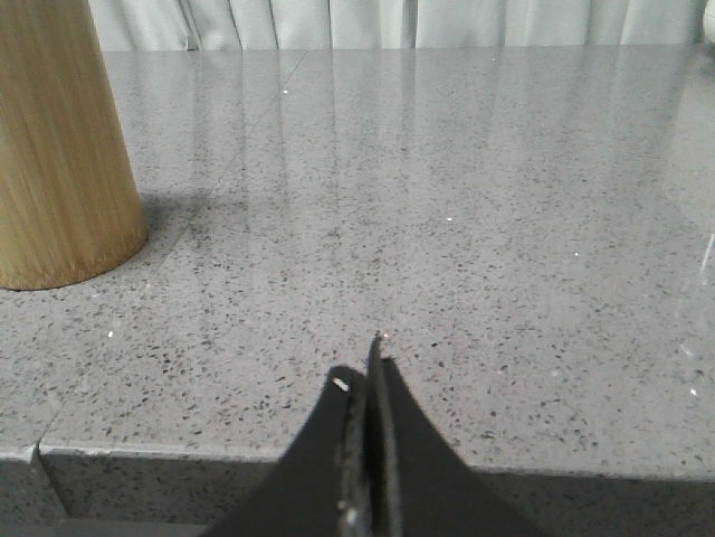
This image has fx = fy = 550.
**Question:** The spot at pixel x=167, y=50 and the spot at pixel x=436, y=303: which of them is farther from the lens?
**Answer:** the spot at pixel x=167, y=50

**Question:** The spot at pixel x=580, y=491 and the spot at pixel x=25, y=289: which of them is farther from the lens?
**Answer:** the spot at pixel x=25, y=289

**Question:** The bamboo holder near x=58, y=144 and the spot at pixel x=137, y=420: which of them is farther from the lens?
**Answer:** the bamboo holder near x=58, y=144

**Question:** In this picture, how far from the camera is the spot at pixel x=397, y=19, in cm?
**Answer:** about 70.0 cm

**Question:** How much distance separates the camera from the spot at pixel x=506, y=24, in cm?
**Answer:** about 69.4 cm

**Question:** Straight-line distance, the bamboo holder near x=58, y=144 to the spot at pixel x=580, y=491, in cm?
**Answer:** about 23.8 cm

